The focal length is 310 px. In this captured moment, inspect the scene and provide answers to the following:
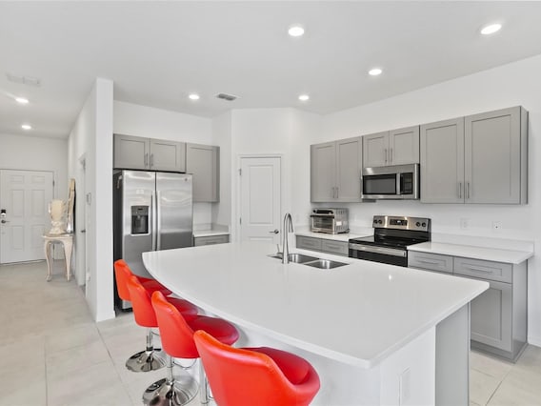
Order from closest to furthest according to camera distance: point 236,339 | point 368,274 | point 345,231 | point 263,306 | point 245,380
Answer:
1. point 245,380
2. point 263,306
3. point 236,339
4. point 368,274
5. point 345,231

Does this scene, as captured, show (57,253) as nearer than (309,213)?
No

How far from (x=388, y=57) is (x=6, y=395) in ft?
13.6

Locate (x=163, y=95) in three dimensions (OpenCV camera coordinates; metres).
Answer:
(-1.40, -1.40, 4.11)

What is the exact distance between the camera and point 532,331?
2955mm

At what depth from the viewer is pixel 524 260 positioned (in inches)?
111

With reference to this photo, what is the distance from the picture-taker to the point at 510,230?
3.10 m

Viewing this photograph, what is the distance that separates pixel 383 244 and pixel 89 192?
142 inches

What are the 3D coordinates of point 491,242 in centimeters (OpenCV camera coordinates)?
(228, 41, 321)

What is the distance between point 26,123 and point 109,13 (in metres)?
4.48

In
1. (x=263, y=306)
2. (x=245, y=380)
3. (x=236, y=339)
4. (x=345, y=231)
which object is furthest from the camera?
(x=345, y=231)

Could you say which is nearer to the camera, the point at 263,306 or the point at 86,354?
the point at 263,306

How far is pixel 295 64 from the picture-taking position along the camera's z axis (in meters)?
3.13

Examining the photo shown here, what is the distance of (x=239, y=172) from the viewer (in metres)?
4.65

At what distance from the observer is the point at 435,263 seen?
3.08 m

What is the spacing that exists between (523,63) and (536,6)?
3.35 ft

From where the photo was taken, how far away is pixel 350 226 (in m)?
4.58

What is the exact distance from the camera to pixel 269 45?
276 cm

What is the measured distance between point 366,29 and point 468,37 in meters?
0.89

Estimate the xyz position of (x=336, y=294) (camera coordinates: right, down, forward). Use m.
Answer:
(0.33, 0.46, 1.57)

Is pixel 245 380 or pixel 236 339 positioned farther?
pixel 236 339

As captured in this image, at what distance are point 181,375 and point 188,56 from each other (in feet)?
9.13

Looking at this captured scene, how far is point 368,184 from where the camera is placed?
4016 mm
